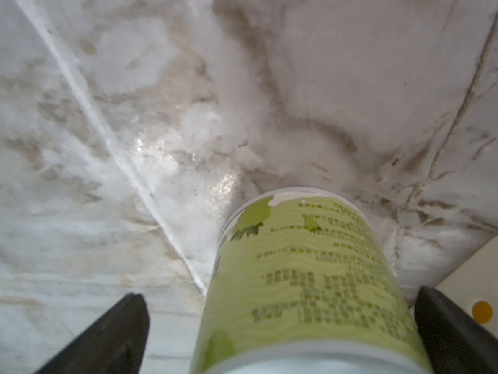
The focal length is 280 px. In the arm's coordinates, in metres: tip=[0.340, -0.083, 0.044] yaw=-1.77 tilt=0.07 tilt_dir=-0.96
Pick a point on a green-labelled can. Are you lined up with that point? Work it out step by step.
Green-labelled can: pixel (302, 289)
Where the gripper would land: (278, 235)
Error right in the image ≈ 0.004 m
Error up in the image ≈ 0.027 m (measured parallel to the ground, though from here the point appears below the landing spot)
Image right, in the arm's axes = (cos(yaw), sin(yaw)) = (cos(-1.77), sin(-1.77)) = (-0.198, -0.980)
Image up, in the arm's axes = (-sin(yaw), cos(yaw)) = (0.980, -0.198)
Move = error right · image right + error up · image up = 0.004 · (-0.198, -0.980) + 0.027 · (0.980, -0.198) = (0.026, -0.009) m
Target = tip + move = (0.340, -0.083) + (0.026, -0.009) = (0.366, -0.092) m
Distance to move = √(0.026² + (-0.009)²) = 0.028 m
Lined up (within 0.02 m)? 0.028 ≥ 0.02, so no
